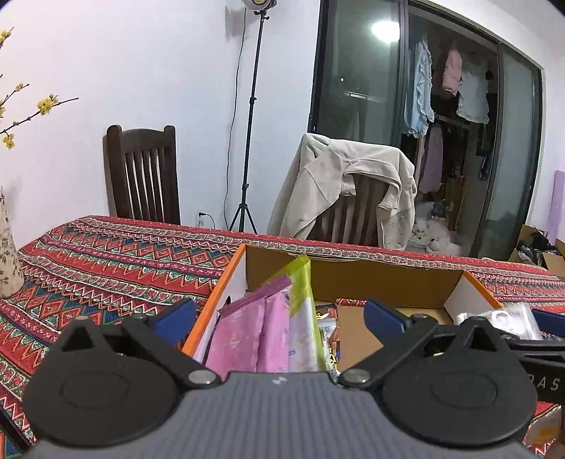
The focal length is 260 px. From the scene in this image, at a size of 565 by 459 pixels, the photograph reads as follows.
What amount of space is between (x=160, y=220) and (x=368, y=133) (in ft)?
5.17

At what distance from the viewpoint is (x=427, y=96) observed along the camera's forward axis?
77.43 inches

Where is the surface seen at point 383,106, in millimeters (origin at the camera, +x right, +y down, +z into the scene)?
(766, -954, 1697)

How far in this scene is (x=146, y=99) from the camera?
0.73 metres

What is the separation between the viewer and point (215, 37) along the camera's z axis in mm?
1131

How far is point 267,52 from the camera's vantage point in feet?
4.60

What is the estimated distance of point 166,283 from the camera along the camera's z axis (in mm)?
345

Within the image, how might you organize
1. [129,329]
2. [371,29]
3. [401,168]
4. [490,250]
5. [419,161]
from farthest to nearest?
[419,161] > [490,250] > [371,29] > [401,168] > [129,329]

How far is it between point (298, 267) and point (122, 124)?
0.73 meters

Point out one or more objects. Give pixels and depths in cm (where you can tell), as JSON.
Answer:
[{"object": "open cardboard box", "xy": [371, 279], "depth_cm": 33.2}, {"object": "green-edged packet", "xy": [300, 297], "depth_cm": 19.7}, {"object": "light stand", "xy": [247, 141], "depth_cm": 158.2}, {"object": "beige jacket", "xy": [339, 184], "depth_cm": 101.8}, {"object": "cream vase", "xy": [7, 254]}, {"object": "red zigzag tablecloth", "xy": [106, 268], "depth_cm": 34.9}]

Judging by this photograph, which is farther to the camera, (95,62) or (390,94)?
(390,94)

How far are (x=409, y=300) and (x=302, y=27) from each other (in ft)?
6.02

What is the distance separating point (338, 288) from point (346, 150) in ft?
2.61

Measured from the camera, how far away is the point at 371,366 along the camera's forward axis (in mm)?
64

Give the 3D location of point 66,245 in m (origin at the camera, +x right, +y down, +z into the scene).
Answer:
(-0.419, 0.020, 0.391)

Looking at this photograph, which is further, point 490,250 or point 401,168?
point 490,250

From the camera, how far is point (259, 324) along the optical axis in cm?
16.9

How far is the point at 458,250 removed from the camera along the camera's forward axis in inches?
91.53
